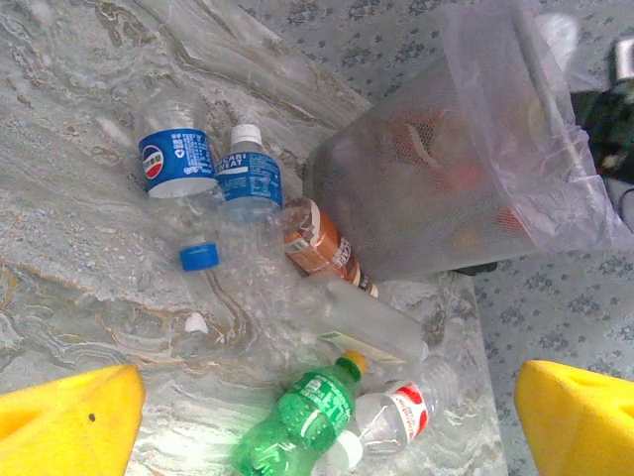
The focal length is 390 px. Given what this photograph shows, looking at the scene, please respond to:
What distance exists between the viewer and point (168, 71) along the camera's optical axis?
1.286 feet

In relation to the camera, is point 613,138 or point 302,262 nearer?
point 613,138

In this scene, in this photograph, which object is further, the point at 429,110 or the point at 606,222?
the point at 429,110

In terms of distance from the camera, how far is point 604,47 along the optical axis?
628mm

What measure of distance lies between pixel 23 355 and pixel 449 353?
0.563 m

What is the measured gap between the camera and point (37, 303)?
0.258m

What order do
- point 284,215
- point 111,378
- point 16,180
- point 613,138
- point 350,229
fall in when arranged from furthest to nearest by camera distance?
1. point 350,229
2. point 284,215
3. point 613,138
4. point 16,180
5. point 111,378

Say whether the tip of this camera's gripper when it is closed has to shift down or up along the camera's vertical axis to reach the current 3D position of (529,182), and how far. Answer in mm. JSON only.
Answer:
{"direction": "up", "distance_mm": 76}

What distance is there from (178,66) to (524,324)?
75.0cm

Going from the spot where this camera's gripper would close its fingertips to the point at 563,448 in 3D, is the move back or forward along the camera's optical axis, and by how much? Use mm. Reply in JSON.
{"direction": "back", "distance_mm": 17}

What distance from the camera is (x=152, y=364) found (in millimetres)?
299

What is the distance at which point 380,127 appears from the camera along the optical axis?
16.46 inches

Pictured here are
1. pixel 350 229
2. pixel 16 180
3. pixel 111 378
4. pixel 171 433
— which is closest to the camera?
pixel 111 378

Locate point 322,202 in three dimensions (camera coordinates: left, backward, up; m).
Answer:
(-0.001, -0.454, 0.042)

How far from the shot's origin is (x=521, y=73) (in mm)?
291

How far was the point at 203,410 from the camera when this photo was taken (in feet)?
1.042

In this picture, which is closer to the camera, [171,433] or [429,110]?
[171,433]

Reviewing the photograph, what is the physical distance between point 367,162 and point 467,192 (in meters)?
0.122

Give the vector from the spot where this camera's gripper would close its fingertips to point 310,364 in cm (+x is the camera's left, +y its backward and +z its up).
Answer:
(1.3, -32.1, -9.9)

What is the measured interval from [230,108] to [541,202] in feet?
1.083

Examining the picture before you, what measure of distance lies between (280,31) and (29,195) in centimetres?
41.7

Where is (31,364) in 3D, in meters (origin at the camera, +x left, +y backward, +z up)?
(0.187, -0.247, -0.081)

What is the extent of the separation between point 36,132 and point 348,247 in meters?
0.292

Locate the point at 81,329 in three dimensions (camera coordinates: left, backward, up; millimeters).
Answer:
(170, -272, -64)

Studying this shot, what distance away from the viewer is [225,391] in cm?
33.6

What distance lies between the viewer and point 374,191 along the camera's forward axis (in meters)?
0.402

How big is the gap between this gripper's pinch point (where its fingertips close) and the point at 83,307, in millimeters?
253
